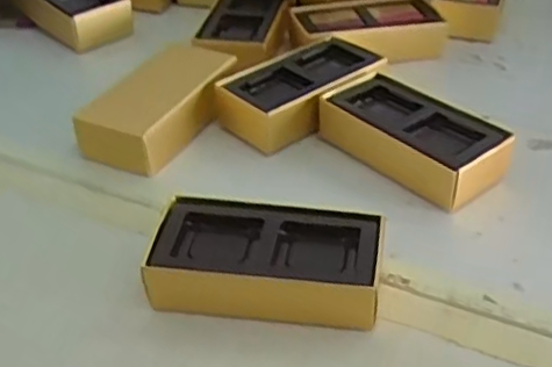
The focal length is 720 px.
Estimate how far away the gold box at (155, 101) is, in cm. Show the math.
Edges: (91, 159), (232, 55)
Physical size: about 12.0 cm
Size in pixels = sqrt((232 - 91)^2 + (159 - 55)^2) = 175 px
Depth = focal length * physical size / size in pixels = 720 * 12.0 / 175 = 49.4 cm
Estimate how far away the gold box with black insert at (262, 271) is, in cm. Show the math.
Edges: (147, 250), (379, 273)
Physical size: about 12.0 cm
Size in pixels = sqrt((379 - 147)^2 + (273 - 250)^2) = 233 px
Depth = focal length * physical size / size in pixels = 720 * 12.0 / 233 = 37.1 cm
